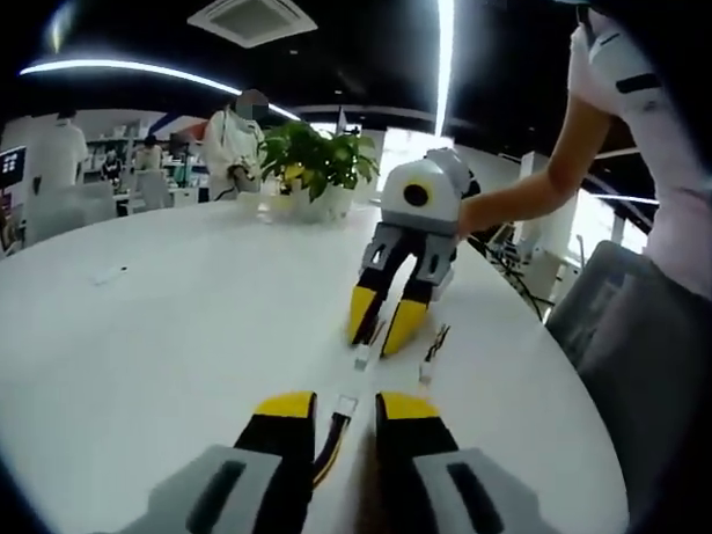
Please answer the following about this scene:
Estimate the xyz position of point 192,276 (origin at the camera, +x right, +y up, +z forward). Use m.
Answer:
(-0.201, -0.009, 0.254)

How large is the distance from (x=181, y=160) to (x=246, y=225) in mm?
3967

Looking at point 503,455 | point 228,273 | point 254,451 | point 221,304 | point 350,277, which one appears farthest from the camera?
point 350,277

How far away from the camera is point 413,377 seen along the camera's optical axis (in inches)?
6.46

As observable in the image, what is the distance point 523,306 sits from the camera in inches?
13.50

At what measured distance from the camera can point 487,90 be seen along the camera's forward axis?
2.596 m

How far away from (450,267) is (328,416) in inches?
6.57

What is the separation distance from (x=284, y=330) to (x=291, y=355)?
0.033 m

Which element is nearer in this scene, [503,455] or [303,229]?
[503,455]

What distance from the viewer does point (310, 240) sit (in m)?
0.508

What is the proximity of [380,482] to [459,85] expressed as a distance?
4313 millimetres

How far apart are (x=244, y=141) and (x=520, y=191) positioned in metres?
1.490

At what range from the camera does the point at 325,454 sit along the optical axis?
95mm

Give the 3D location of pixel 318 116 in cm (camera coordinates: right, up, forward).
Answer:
(-84.7, 357.9, 496.7)

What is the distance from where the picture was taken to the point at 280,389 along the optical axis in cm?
13.3

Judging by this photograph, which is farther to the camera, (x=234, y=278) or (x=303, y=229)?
(x=303, y=229)

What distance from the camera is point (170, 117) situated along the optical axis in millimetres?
3506

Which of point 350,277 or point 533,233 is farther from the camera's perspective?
point 533,233

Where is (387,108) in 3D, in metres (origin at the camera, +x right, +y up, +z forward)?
(0.658, 3.269, 4.245)

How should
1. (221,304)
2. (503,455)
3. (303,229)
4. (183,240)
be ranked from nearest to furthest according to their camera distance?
(503,455) → (221,304) → (183,240) → (303,229)

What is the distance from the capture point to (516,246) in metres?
2.988

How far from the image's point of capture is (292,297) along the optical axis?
25.3 centimetres

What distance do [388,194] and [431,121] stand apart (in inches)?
208.83
